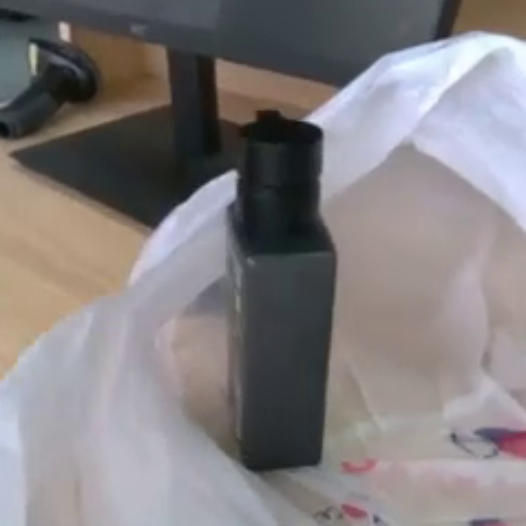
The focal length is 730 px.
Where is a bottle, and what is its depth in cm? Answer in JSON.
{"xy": [279, 306], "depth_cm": 26.6}
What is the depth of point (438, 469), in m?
0.29
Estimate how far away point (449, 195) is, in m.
0.36
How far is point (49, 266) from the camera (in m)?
0.47
